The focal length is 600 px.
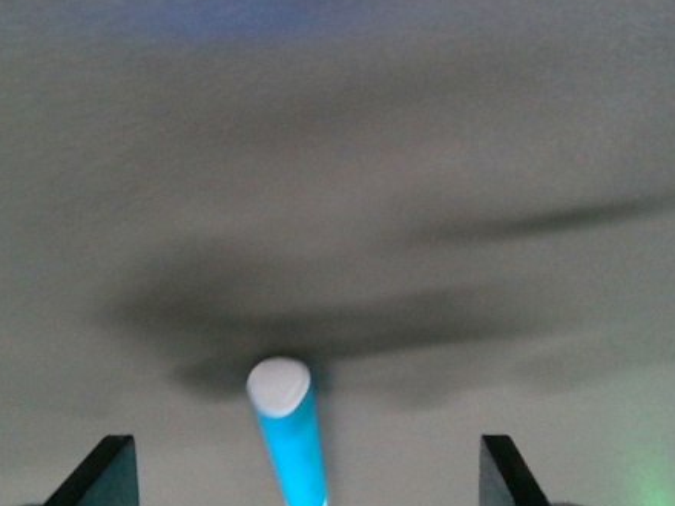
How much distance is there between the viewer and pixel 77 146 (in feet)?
0.303

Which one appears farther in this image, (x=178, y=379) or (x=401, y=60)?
(x=178, y=379)

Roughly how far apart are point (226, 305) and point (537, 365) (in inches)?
3.19

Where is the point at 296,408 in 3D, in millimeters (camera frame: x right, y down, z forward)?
(-10, 37, 141)

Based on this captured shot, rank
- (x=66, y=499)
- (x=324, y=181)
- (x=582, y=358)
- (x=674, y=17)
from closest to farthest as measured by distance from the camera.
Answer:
(x=674, y=17) < (x=324, y=181) < (x=66, y=499) < (x=582, y=358)

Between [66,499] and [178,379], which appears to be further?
[178,379]

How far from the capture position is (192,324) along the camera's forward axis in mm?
133

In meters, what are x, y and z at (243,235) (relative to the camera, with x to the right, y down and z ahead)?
(-0.017, -0.003, 0.110)

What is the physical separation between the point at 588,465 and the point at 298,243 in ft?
0.519

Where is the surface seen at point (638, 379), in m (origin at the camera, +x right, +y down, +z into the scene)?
(0.082, 0.034, 0.160)

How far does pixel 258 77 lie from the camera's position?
3.30 inches

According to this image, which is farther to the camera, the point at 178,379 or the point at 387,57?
the point at 178,379

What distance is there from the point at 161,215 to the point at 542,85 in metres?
0.066

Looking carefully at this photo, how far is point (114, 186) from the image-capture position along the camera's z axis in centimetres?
9.9

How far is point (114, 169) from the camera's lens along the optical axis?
96mm

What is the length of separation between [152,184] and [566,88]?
0.067 m

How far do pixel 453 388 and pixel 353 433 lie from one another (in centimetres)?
3.8

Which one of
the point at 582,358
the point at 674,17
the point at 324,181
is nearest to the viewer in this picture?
the point at 674,17

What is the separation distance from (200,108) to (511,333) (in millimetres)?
90

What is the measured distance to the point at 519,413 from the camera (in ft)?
0.572

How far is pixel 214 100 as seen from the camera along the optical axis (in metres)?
0.087

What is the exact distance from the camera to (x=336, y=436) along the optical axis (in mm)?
184

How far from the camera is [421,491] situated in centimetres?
22.6
